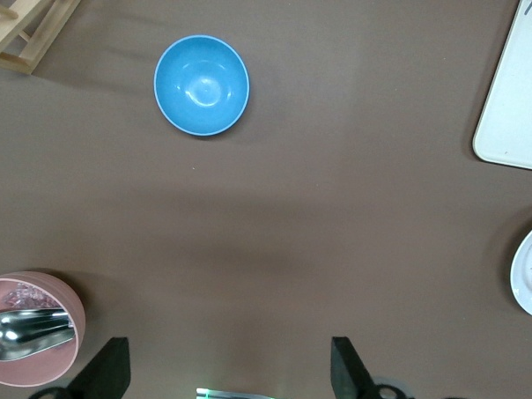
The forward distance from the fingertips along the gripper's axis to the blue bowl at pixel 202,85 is 14.6 in.
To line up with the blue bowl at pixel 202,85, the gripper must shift left.
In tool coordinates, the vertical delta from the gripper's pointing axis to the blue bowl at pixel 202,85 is 8.9 in up.
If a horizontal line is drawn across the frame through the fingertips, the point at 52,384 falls below it.
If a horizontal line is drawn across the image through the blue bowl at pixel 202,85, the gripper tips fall below it.
